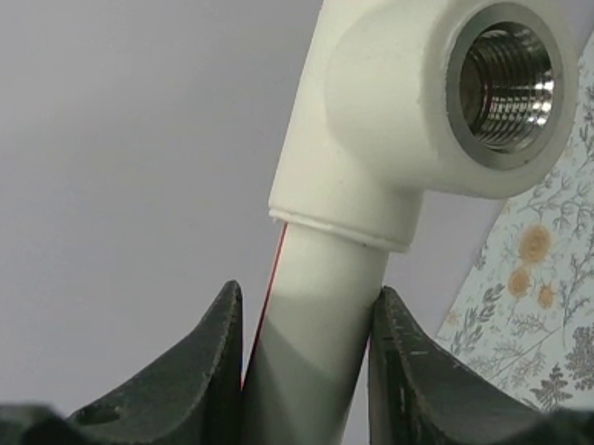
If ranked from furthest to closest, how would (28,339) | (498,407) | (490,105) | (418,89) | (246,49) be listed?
(28,339), (246,49), (490,105), (418,89), (498,407)

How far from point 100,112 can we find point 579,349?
45.0cm

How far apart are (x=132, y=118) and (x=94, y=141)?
3.7 centimetres

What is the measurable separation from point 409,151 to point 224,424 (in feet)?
0.195

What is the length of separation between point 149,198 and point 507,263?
36.0 centimetres

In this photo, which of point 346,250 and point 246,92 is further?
point 246,92

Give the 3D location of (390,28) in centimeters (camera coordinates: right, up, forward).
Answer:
(1.7, 3.5, 10.8)

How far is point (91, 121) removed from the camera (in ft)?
1.629

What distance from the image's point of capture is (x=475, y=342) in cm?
62.8

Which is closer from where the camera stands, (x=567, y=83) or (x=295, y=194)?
(x=567, y=83)

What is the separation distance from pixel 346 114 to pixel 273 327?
48mm

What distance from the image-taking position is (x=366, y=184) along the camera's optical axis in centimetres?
12.4

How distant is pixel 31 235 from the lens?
517mm

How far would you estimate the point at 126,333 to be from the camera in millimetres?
577

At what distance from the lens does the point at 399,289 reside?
25.74 inches

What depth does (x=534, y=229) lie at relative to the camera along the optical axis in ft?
1.932

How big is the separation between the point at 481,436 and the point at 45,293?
0.540m

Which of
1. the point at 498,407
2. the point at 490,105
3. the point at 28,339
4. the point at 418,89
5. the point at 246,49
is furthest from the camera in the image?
the point at 28,339

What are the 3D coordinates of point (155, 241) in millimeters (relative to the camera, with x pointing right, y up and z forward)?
(-127, -17, 550)

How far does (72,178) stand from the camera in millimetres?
509

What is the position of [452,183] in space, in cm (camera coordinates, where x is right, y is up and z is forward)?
(2.8, 0.7, 10.6)

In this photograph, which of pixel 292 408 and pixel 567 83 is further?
pixel 292 408

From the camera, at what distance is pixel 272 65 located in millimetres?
518
